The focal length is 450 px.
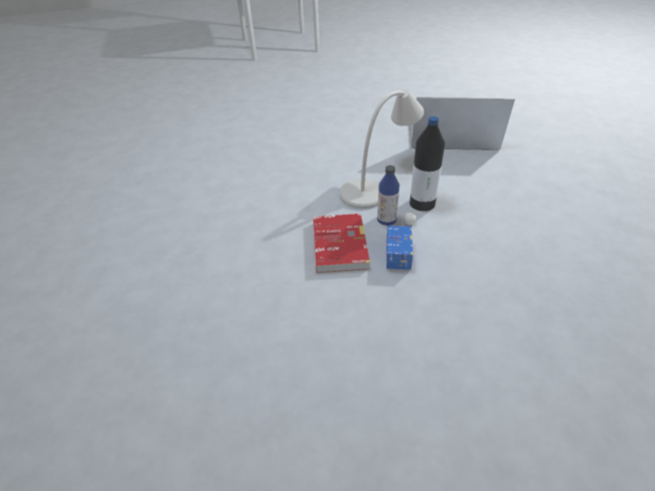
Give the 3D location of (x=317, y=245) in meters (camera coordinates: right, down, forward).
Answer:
(-0.029, 0.001, 1.333)

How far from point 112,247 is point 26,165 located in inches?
29.16

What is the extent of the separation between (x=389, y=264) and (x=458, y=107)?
73.3 cm

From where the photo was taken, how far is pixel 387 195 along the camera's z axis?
1.359 meters

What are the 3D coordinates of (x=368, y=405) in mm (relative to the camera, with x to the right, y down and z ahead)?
(91, 352, 981)

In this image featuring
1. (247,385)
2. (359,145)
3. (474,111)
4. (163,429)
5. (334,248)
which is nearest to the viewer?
(163,429)

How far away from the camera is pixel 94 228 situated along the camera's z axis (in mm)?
1479

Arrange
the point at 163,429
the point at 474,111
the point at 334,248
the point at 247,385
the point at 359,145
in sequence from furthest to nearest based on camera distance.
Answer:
the point at 359,145 → the point at 474,111 → the point at 334,248 → the point at 247,385 → the point at 163,429

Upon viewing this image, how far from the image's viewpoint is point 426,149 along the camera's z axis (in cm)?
133.4

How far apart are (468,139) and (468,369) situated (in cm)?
101.2

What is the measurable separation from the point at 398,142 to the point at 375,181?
33.3 centimetres

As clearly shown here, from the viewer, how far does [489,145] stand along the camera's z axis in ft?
5.730

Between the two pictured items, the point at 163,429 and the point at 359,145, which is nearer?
the point at 163,429

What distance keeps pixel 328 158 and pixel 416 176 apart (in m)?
0.455

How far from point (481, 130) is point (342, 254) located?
2.681ft

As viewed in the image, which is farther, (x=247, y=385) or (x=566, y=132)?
(x=566, y=132)

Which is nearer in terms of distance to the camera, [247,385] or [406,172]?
[247,385]

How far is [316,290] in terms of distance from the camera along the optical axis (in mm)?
1240

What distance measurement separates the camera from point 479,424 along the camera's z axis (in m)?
0.940

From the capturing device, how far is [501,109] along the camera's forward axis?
1.628 metres

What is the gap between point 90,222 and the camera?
59.29 inches

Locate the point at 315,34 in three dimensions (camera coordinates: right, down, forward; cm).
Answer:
(-7.2, -123.4, 260.2)

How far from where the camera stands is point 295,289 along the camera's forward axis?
1245 mm
